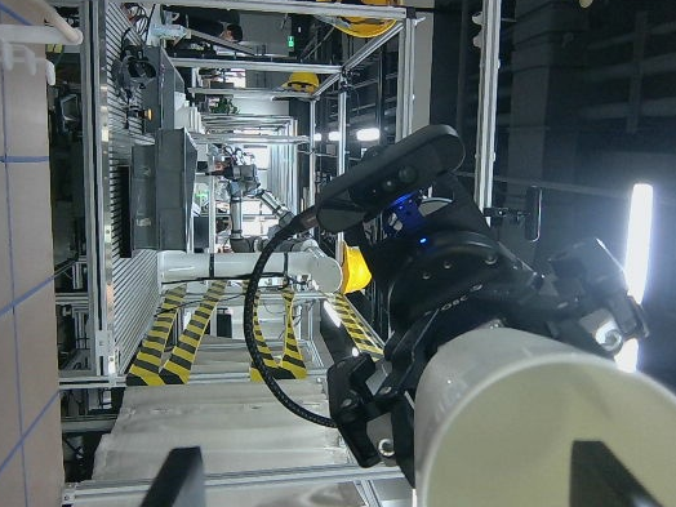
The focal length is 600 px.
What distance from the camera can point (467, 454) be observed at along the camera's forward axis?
143 mm

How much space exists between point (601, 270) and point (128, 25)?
84.34 inches

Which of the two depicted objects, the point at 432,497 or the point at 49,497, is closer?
the point at 432,497

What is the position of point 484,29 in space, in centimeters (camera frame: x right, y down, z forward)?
(31.4, -48.1, 127.2)

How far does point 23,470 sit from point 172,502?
1113mm

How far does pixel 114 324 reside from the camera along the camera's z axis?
1.833m

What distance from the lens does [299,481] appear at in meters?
1.434

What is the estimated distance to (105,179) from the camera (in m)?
1.742

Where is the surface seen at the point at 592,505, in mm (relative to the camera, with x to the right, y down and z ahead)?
(57, 56, 134)

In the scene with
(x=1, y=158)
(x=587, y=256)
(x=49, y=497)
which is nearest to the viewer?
(x=587, y=256)

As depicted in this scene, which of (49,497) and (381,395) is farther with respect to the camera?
(49,497)

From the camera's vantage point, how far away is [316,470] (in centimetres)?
145.4

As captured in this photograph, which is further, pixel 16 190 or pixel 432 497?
pixel 16 190

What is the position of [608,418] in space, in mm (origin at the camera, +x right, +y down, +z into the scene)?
(70, 43, 156)

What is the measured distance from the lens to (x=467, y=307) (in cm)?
27.7

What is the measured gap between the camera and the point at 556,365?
14.2 centimetres

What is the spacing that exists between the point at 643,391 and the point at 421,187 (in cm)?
18.2

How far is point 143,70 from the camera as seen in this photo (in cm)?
201.7

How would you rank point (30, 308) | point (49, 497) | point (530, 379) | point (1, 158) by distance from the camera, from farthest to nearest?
point (49, 497) → point (30, 308) → point (1, 158) → point (530, 379)

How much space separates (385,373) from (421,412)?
0.343 feet

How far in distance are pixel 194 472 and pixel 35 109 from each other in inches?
45.34

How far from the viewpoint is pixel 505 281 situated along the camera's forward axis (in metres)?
0.281

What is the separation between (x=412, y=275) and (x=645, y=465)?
0.155 meters
